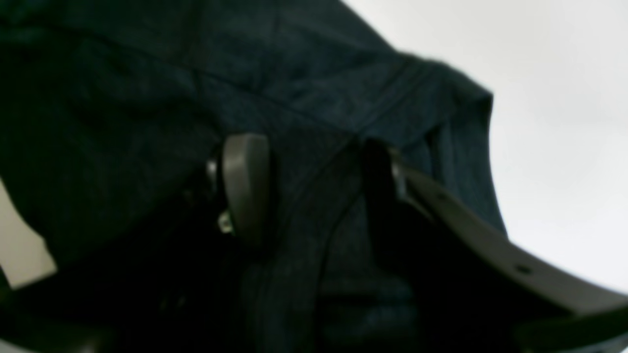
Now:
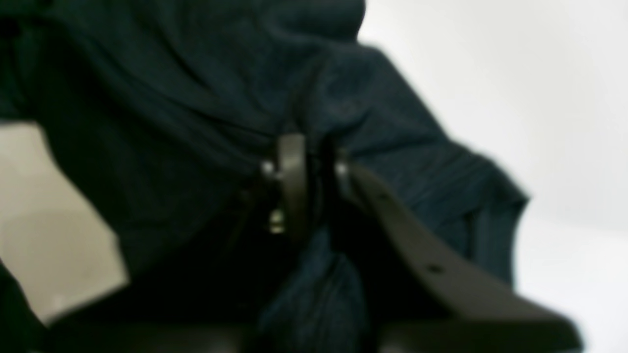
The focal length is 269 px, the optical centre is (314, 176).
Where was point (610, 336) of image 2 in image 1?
[621, 248]
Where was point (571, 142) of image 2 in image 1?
[553, 39]
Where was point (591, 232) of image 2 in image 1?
[587, 137]
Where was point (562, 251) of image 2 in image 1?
[554, 162]
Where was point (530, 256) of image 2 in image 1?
[518, 171]
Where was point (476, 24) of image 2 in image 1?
out of view
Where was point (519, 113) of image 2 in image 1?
[488, 15]
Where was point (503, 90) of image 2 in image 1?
out of view
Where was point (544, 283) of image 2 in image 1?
[537, 198]
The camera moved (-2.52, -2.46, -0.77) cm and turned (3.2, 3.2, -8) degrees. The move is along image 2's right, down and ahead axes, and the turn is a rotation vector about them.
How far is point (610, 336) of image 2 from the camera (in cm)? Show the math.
Same point in image 1: (621, 248)
Lens distortion: too large to triangulate
Depth ≈ 14.5 cm
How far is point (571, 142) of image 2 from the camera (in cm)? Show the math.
Same point in image 1: (553, 39)
Lens distortion: small
Corrected for the turn = (553, 39) rotated by (-3.2, -3.2, 8) degrees = (537, 94)
Disparity in y = 94 − 142 = -48 px
Pixels from centre = 94 − 176 = -82 px
Depth = (focal length × move down − pixels from centre × move ahead) ÷ disparity = (269 × (-2.46) − (-82) × (-0.77)) ÷ (-48) = (-661.74 − 63.14) ÷ (-48) = -724.88 ÷ (-48) = 15.1 cm
